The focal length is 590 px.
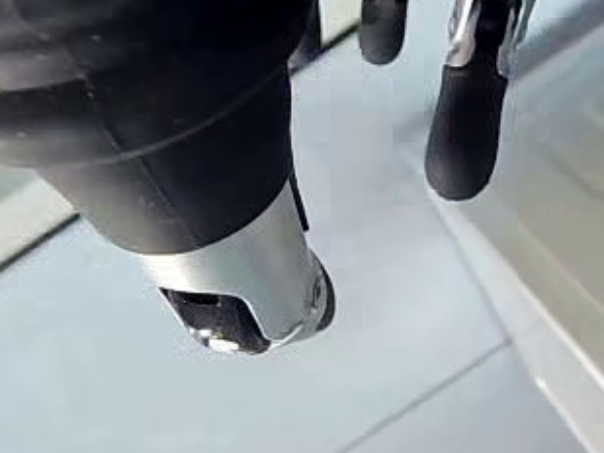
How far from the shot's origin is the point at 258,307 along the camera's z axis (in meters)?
0.10

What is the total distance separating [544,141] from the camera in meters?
0.41

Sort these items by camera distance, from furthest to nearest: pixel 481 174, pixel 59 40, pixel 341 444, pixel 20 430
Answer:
pixel 341 444, pixel 20 430, pixel 481 174, pixel 59 40

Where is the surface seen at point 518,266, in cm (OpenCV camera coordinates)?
(13.2, 2.3, 36.5)

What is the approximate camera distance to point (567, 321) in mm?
333

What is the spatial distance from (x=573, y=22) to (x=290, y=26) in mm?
468

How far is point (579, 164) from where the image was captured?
38.5 cm

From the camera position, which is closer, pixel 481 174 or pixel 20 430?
pixel 481 174

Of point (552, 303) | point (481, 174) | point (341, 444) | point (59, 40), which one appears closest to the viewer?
point (59, 40)

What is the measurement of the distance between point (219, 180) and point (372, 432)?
2.608 feet

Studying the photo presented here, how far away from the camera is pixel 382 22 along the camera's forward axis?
17.2 cm

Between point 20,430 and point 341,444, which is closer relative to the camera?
point 20,430

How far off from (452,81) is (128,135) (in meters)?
0.09

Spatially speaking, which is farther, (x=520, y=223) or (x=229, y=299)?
(x=520, y=223)

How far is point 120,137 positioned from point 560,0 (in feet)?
1.66

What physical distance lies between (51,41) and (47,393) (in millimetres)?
590

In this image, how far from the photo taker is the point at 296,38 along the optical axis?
0.07 m

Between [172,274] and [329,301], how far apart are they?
4.5 cm

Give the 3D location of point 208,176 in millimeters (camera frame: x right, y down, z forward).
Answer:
(-11, -6, 71)

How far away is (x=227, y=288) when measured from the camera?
91 millimetres

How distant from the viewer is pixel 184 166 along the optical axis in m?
0.07

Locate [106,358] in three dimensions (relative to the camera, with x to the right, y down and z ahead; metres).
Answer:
(-0.182, 0.121, 0.575)

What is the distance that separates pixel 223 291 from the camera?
9.2 centimetres
